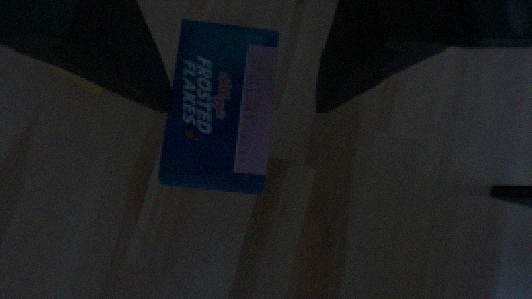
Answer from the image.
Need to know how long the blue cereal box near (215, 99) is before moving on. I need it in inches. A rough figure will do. 3 inches.
